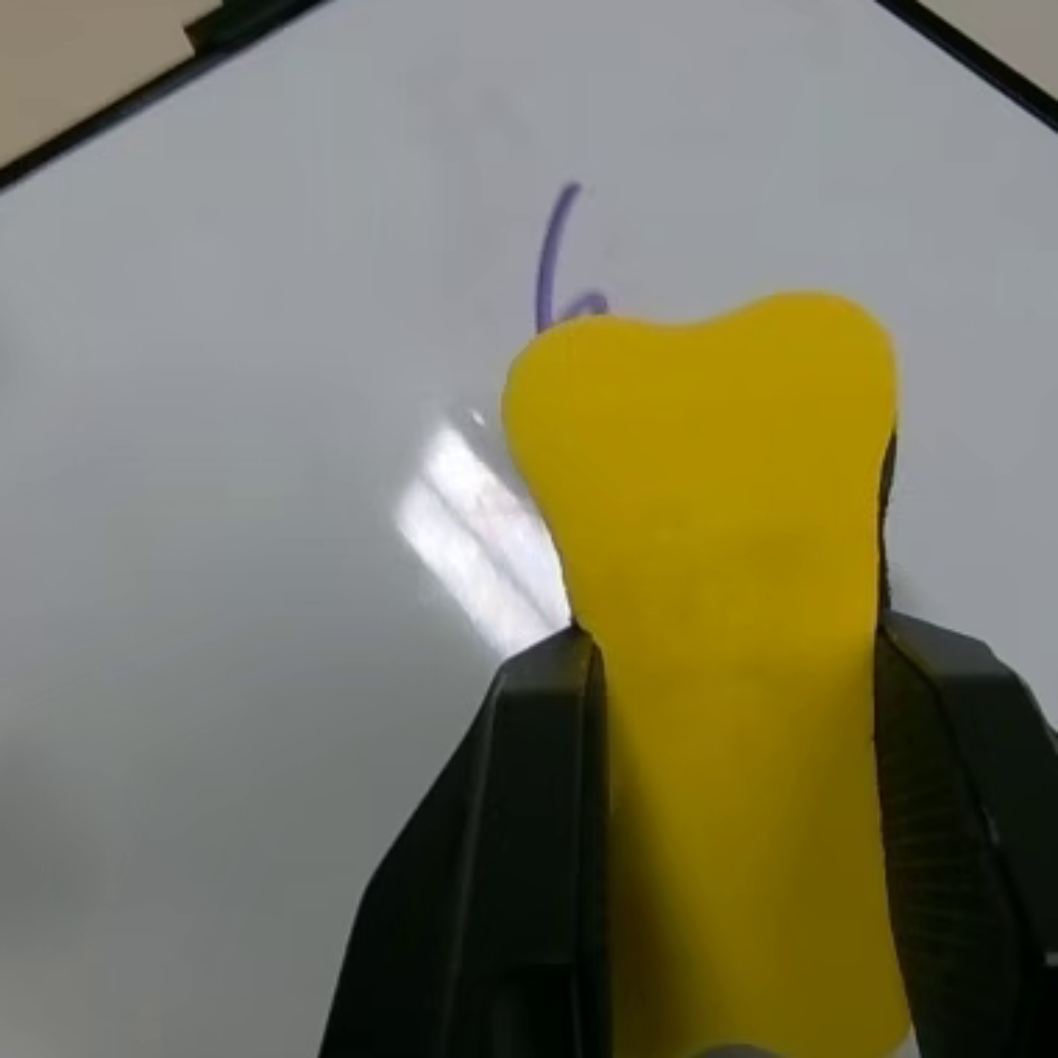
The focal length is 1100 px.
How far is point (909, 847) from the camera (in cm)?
8.4
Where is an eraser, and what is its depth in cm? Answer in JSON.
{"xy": [716, 650], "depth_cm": 9.5}
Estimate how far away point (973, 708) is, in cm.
7.8
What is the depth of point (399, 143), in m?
0.180
